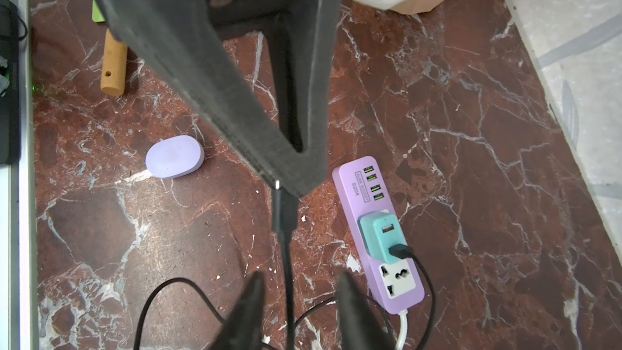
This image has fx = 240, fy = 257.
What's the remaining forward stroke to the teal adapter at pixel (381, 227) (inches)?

About 4.2 in.

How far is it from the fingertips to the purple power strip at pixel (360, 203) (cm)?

About 19.1 cm.

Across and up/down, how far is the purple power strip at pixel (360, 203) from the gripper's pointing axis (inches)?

Right: 2.7 in / down: 3.5 in.

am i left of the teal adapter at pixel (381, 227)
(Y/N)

Y.

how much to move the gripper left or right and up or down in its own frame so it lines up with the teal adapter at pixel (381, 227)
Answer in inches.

Right: 3.0 in / down: 3.0 in.

